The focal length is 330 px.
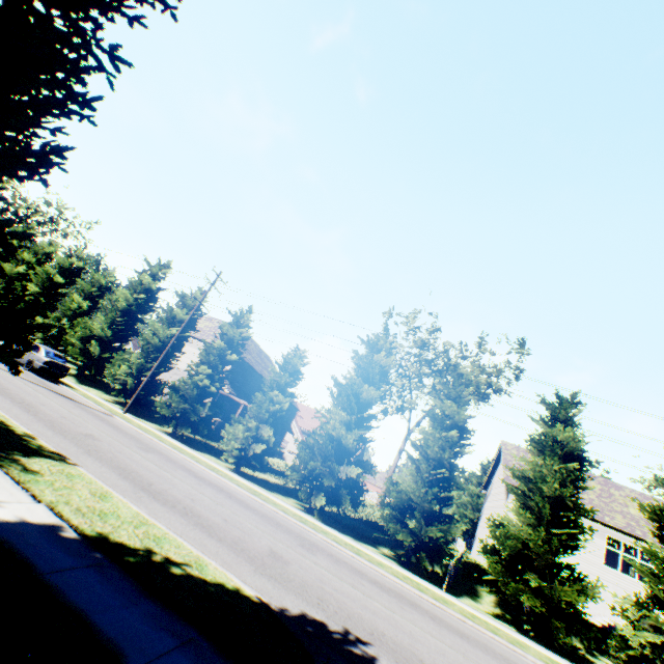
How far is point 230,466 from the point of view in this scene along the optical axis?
22.2 meters

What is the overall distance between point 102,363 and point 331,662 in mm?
30519

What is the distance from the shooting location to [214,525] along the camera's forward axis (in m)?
8.80

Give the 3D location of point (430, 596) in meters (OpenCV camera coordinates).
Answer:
(3.71, 9.98, 12.55)

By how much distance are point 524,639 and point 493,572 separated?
2389 millimetres

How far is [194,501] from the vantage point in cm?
1006

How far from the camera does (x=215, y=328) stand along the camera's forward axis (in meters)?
38.5

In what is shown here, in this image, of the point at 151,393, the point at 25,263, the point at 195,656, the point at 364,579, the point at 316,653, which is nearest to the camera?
the point at 195,656

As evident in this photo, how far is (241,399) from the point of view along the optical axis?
1211 inches

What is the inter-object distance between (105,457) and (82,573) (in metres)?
7.11

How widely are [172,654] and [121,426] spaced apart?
16.2 meters

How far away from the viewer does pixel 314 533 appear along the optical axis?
13992mm

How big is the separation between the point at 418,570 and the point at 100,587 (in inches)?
717

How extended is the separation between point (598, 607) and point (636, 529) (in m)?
5.93

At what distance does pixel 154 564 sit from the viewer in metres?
5.18

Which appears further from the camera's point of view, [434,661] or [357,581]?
[357,581]

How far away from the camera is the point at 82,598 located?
376cm

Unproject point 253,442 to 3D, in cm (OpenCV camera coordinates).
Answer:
(-494, 697, 2095)

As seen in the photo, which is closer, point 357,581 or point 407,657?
point 407,657

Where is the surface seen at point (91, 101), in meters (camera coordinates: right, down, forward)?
(-3.12, -3.00, 4.31)

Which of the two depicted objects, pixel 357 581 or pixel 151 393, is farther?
pixel 151 393

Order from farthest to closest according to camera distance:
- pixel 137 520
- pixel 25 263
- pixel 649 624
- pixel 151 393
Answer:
pixel 25 263
pixel 151 393
pixel 649 624
pixel 137 520

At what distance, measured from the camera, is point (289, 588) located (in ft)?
23.2
